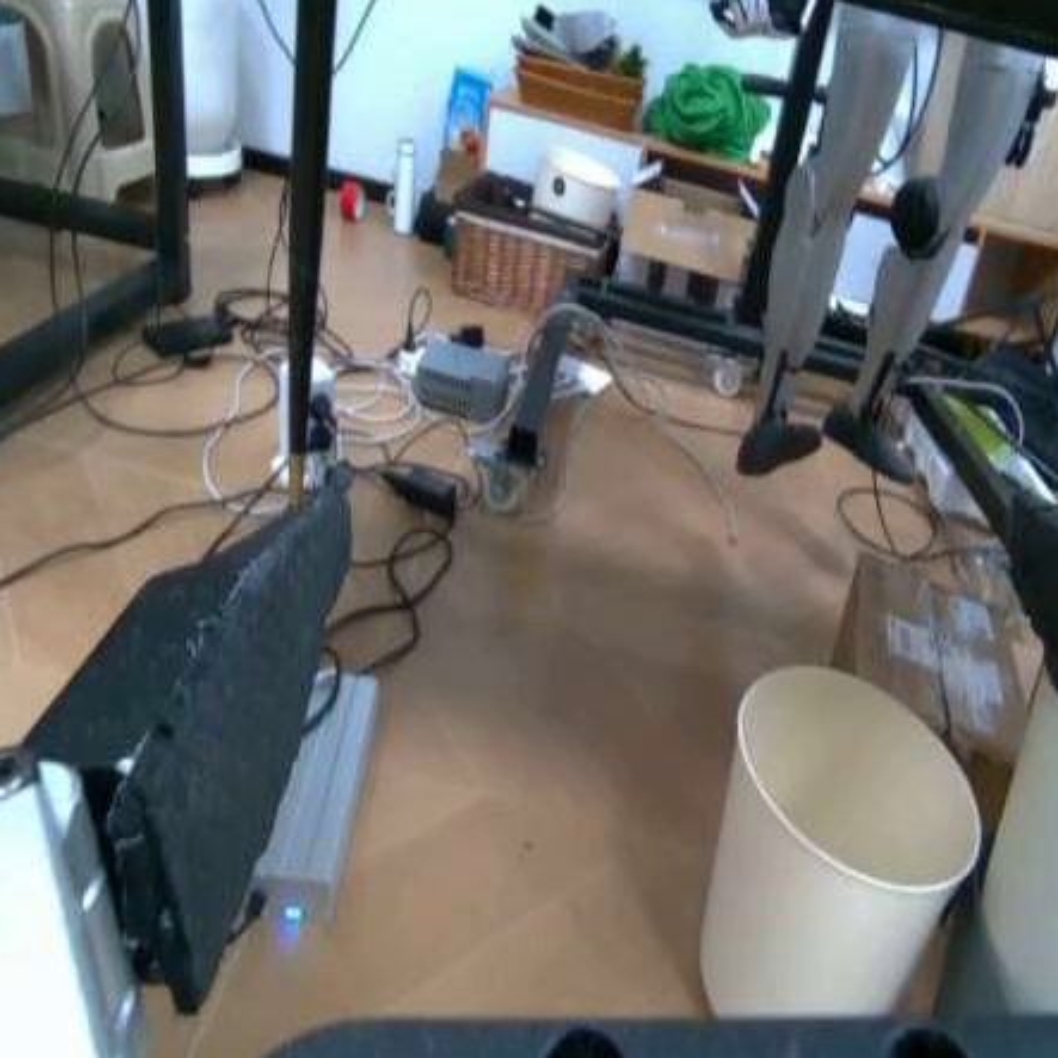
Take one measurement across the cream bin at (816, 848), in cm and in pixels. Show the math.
Actual size ~ 21.9 cm
Endpoints: (720, 833), (968, 873)
Apparent size = sqrt((968 - 720)**2 + (873 - 833)**2) = 251 px
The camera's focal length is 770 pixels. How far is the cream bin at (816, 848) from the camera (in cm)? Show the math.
Distance from the camera = focal length * actual size / apparent size = 770 * 21.9 / 251 = 67.2 cm
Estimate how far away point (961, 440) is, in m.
1.747
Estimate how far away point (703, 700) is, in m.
1.158
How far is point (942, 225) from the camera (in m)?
1.247
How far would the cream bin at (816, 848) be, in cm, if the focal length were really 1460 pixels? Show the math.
Distance from the camera = focal length * actual size / apparent size = 1460 * 21.9 / 251 = 127.4 cm
